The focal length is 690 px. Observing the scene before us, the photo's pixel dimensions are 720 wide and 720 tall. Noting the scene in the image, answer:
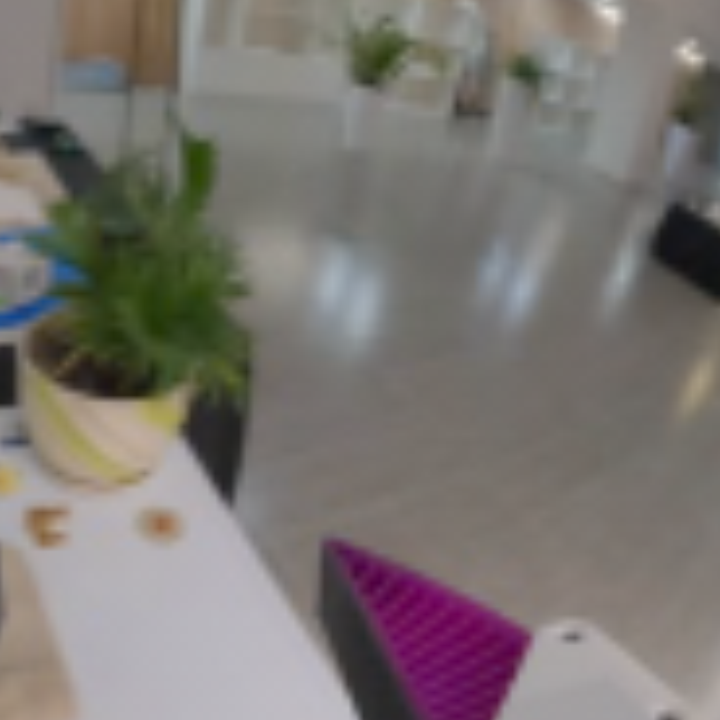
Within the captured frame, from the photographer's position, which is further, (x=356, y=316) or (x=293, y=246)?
(x=293, y=246)

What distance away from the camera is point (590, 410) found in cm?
295.2

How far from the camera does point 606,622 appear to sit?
1.888 m

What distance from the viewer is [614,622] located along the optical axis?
74.38 inches

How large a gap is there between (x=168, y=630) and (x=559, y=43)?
9.088 metres

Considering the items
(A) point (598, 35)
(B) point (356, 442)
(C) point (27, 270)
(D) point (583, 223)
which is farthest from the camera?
(A) point (598, 35)

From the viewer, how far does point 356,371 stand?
104.85 inches

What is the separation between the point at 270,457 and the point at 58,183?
1.094 m

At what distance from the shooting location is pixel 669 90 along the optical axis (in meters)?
7.316

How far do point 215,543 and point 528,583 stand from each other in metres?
1.526

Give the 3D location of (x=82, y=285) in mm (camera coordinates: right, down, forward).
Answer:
(-248, -66, 577)

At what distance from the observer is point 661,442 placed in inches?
114.17

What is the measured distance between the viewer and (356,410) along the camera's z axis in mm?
2444

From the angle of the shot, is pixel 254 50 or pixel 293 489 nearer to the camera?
pixel 293 489

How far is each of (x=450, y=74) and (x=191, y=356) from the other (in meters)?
7.686

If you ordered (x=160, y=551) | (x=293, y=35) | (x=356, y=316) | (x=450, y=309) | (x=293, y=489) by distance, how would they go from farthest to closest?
(x=293, y=35), (x=450, y=309), (x=356, y=316), (x=293, y=489), (x=160, y=551)

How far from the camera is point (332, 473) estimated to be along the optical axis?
83.98 inches

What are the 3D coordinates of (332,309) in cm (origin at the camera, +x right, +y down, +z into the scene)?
(-11.8, -22.6, 306.4)

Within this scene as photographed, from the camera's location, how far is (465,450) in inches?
95.71

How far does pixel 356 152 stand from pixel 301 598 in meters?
4.412

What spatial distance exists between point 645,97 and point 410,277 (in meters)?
5.433

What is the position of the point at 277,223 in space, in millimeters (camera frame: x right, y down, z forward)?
(-440, -754, 3723)

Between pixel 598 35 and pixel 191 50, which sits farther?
pixel 598 35
